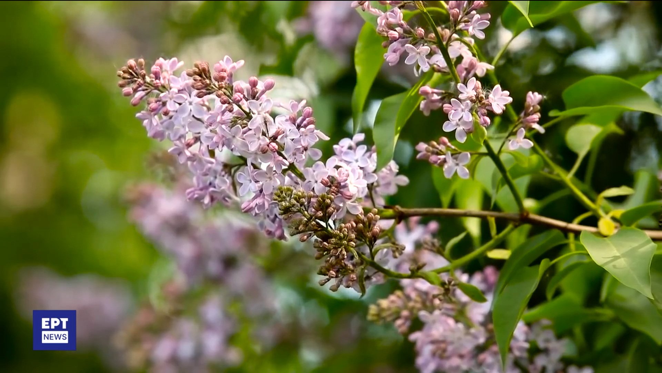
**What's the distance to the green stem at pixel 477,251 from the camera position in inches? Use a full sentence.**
The distance between the lens and the green stem at pixel 477,251 is 18.8 inches.

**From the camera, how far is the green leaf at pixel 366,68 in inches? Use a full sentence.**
The camera sees the green leaf at pixel 366,68 at a depth of 19.7 inches.

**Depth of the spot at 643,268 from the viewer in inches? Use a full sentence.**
Relative to the camera, the spot at 643,268 sits at a depth of 16.2 inches.

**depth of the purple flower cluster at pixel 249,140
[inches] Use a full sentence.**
By my estimate, the purple flower cluster at pixel 249,140 is 16.6 inches from the camera.

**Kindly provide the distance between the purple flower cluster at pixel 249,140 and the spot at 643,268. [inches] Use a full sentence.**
The distance separating the purple flower cluster at pixel 249,140 and the spot at 643,268 is roughly 7.4 inches.

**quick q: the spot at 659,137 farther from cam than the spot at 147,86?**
yes

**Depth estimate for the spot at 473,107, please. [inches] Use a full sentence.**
The depth at the spot at 473,107 is 16.7 inches.

